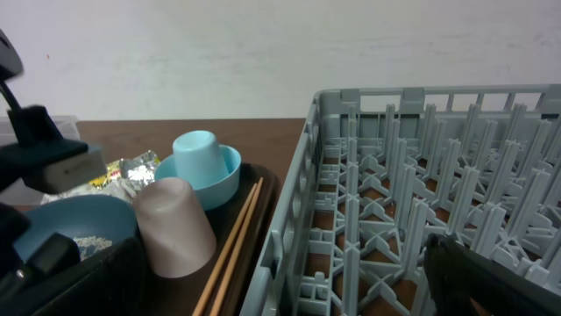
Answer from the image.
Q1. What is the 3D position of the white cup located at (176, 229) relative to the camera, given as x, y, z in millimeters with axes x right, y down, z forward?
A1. (-95, 68, 266)

